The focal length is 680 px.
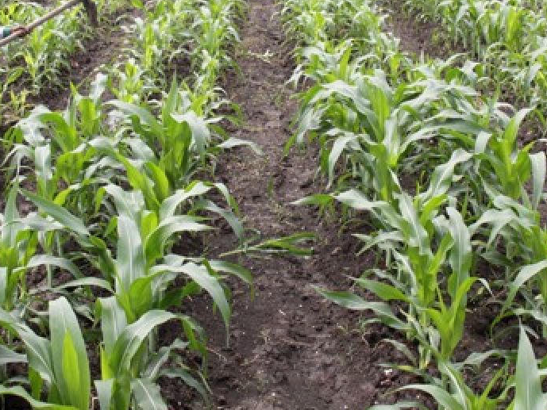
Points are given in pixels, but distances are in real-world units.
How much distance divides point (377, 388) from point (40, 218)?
1.60m

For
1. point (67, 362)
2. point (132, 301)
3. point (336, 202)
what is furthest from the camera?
point (336, 202)

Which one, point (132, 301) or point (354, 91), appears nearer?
point (132, 301)

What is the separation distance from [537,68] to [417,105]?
5.16 feet

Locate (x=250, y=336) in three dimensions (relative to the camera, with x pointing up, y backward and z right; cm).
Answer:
(-62, -327, -11)

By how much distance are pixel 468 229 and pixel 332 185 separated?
1.74 m

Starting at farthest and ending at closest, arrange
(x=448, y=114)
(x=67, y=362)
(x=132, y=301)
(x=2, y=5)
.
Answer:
(x=2, y=5)
(x=448, y=114)
(x=132, y=301)
(x=67, y=362)

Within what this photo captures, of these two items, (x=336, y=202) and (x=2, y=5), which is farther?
(x=2, y=5)

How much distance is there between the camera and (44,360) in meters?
2.11

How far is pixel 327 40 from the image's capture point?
6.20 m

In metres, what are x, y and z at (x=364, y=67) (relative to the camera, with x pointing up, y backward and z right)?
(1.12, -5.50, 0.74)

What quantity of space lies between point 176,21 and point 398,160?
3958 mm

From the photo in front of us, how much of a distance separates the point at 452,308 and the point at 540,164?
1.00 m

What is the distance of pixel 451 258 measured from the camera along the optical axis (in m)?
2.70

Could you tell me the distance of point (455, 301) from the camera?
8.28 ft

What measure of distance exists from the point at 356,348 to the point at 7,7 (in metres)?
5.88

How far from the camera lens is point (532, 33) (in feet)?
20.1

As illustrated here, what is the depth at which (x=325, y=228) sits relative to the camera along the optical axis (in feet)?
13.5

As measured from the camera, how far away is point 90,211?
3686 mm

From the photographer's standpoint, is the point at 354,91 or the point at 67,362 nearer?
the point at 67,362

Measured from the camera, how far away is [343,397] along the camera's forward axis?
2.90 meters

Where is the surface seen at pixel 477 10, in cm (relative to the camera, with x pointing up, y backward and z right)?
(195, -675, 204)

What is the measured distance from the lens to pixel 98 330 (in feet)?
9.36
